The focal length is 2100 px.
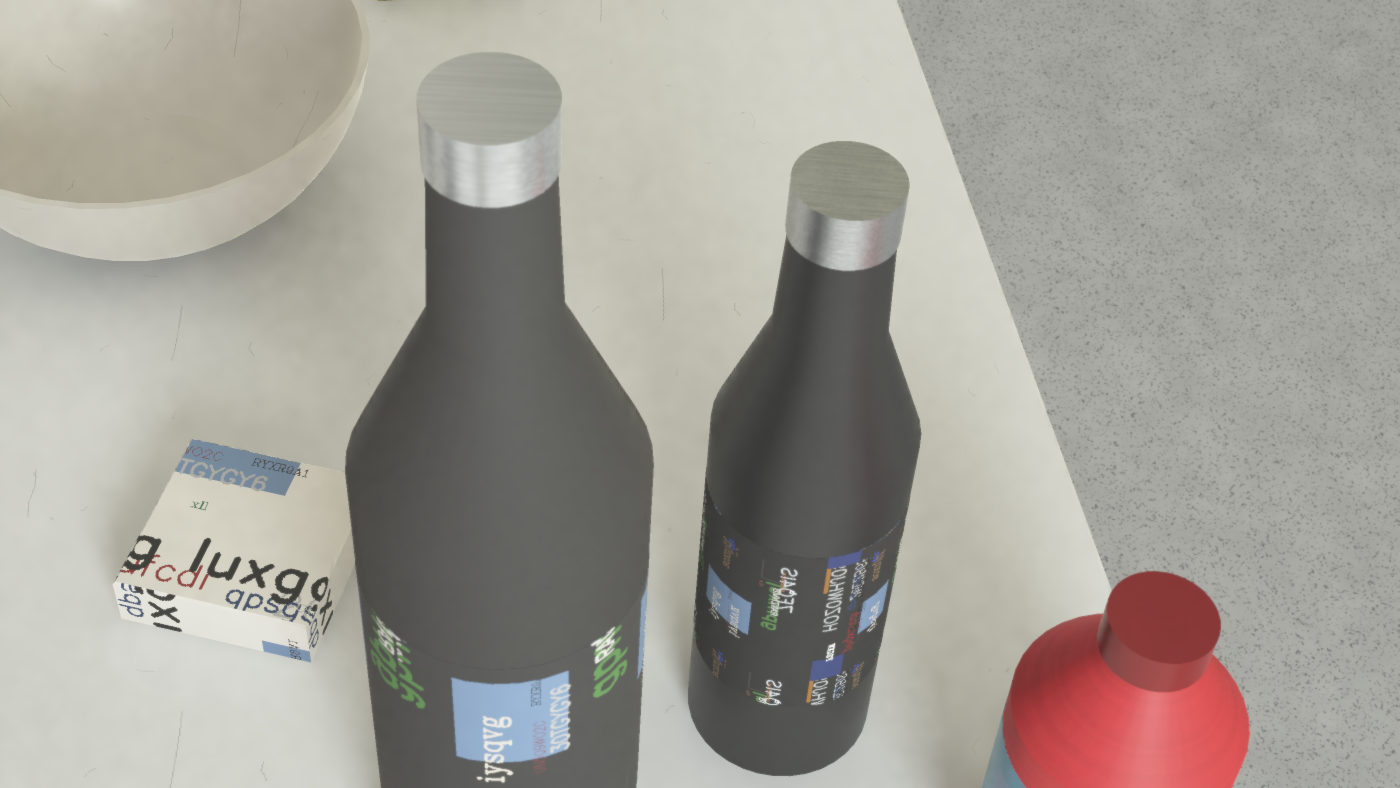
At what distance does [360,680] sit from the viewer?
694mm

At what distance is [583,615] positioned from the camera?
515 millimetres

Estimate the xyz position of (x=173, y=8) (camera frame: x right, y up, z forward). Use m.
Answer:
(-0.220, 0.161, 0.877)

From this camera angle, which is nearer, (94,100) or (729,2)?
(94,100)

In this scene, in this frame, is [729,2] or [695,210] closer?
[695,210]

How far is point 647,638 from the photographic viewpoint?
711mm

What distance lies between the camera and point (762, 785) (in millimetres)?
675

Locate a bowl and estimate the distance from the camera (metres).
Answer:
(168,117), 0.871 metres

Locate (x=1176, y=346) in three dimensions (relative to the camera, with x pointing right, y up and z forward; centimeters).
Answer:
(48.4, 4.8, 212.9)

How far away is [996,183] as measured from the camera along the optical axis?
89.84 inches

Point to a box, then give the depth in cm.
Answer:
(242, 552), 70.1 cm

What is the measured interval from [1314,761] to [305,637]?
1316 mm

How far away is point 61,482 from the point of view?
744 mm

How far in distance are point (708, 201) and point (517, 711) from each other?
0.366m

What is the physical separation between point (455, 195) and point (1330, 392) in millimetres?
1796

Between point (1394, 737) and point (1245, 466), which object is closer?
point (1394, 737)

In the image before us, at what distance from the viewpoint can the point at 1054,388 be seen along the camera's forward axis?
2.081m

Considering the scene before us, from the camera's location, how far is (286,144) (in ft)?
2.801

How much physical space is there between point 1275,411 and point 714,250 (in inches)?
53.55
